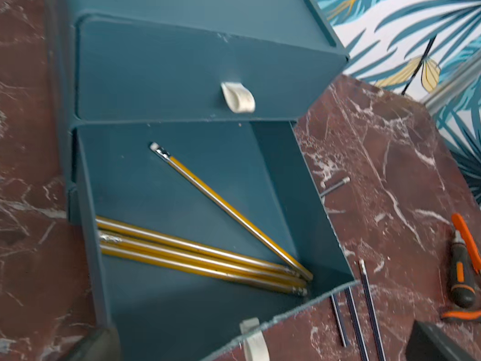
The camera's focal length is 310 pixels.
Looking at this frame, how far are the fingertips from the bottom drawer located at (176, 315)? A rough figure will do. -> 162mm
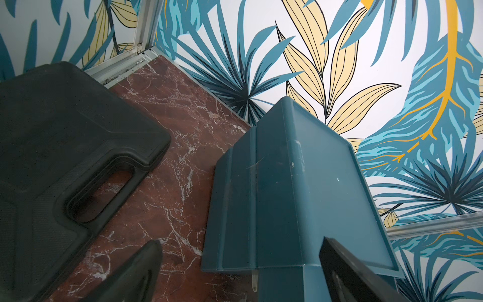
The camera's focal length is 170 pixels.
Looking at this frame, how far are the fingertips from the black case located at (74, 134)? A rough figure will do. -> 252mm
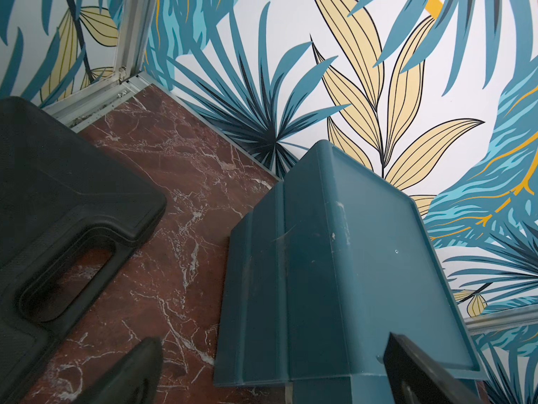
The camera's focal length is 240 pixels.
Looking at this frame, how far are the fingertips from the black case located at (35, 198)? A rough figure will do. -> 259mm
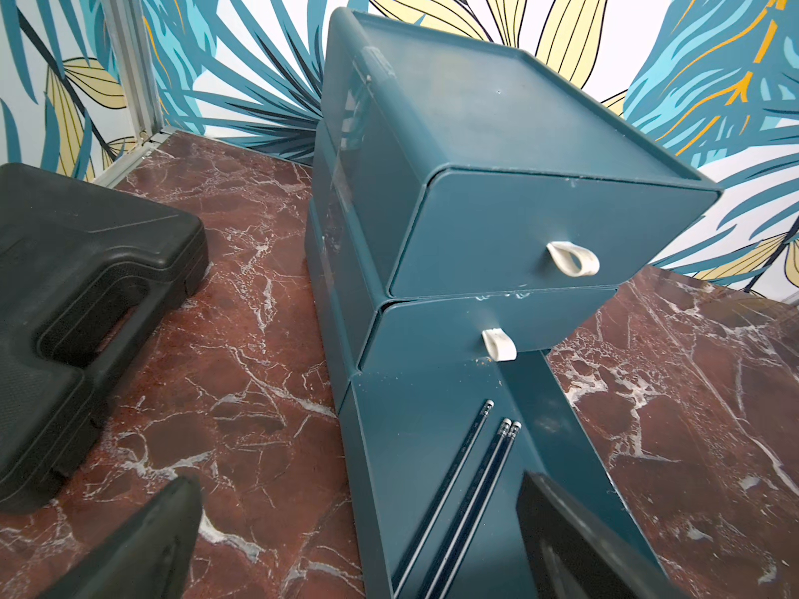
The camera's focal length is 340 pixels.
Looking at this frame, how far are the fingertips from the black plastic case located at (35, 275)? A rough figure will do. -> 282mm
